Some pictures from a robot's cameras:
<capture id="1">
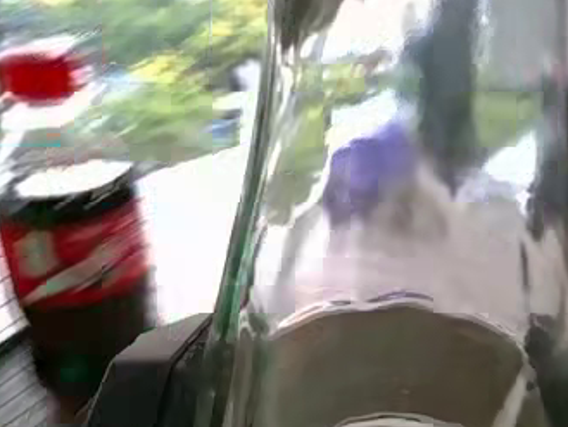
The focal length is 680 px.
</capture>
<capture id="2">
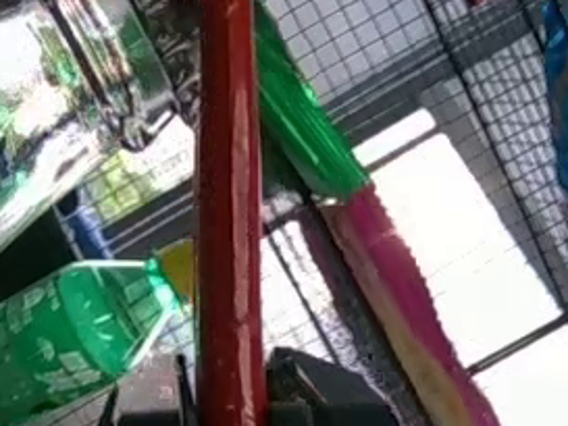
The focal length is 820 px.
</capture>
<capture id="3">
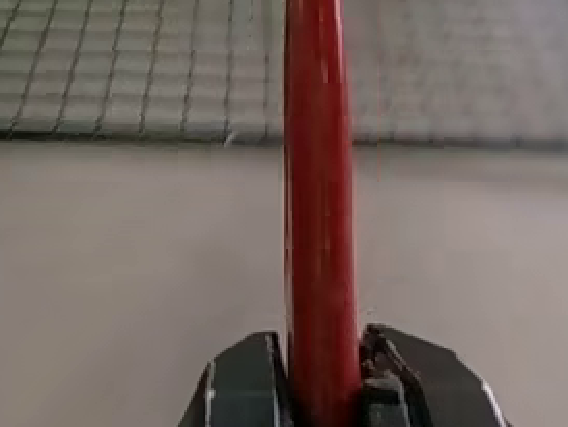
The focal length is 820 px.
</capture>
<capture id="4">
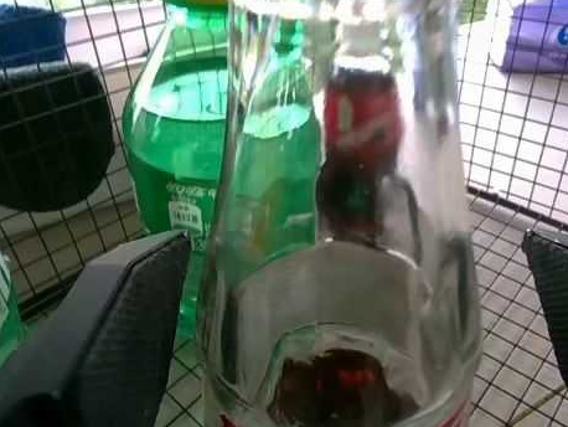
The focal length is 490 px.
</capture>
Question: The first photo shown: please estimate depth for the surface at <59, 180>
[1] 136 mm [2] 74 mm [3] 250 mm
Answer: 3

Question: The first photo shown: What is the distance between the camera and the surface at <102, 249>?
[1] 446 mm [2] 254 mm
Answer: 2

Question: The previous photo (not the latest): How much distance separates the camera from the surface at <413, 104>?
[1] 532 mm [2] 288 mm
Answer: 2

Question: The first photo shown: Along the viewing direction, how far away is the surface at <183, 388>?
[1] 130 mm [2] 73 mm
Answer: 2

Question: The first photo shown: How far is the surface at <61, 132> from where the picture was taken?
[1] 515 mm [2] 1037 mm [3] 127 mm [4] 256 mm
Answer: 4

